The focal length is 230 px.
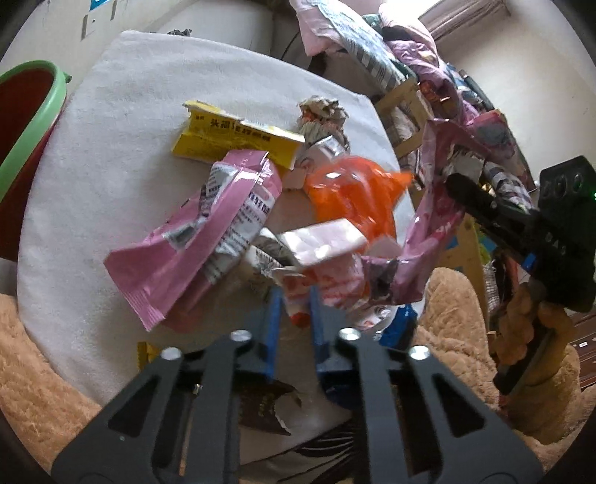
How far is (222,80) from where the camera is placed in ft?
0.79

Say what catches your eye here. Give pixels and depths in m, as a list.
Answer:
- red-and-white wrapper (298,298): 0.133 m
- white-towelled table (111,156): 0.146 m
- long pink wrapper (194,231): 0.129 m
- yellow box (234,137): 0.185 m

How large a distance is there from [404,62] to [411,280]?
1411 mm

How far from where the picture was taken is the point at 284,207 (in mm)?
231

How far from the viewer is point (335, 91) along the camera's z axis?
38.0 centimetres

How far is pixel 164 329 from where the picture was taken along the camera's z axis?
0.454ft

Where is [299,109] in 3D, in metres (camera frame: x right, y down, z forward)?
(0.004, -0.182, 0.298)

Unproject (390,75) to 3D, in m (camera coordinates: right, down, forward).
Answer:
(0.321, -0.541, 0.591)

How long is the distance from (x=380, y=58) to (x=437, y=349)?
840 mm

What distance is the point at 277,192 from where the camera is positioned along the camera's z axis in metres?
0.17

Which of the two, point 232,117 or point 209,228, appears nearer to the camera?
point 209,228

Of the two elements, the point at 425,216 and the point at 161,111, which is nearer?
the point at 425,216

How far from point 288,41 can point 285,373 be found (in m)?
1.20

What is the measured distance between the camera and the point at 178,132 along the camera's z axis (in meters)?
0.19

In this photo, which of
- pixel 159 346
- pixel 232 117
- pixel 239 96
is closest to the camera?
pixel 159 346

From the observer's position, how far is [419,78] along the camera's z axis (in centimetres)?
86.3

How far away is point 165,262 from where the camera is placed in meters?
0.12

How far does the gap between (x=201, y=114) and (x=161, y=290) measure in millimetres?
149
